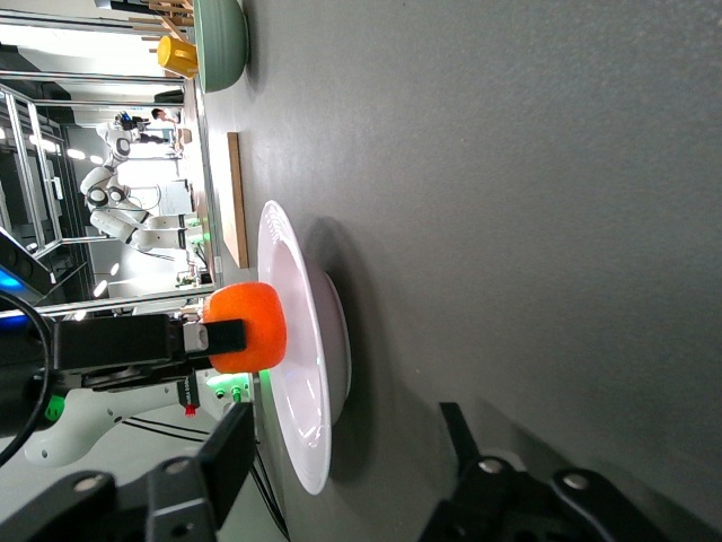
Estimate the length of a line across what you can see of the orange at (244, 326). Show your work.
Actual size: about 7.0 cm
Endpoints: (236, 283), (254, 372)
Size in pixels = sqrt((254 - 236)^2 + (372 - 283)^2) = 91 px
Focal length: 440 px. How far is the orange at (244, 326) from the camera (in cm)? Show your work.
Depth = focal length * actual size / size in pixels = 440 * 7.0 / 91 = 33.8 cm
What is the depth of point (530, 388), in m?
0.141
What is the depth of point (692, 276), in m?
0.092
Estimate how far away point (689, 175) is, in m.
0.090
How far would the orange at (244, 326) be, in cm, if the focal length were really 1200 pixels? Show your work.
Depth = focal length * actual size / size in pixels = 1200 * 7.0 / 91 = 92.3 cm
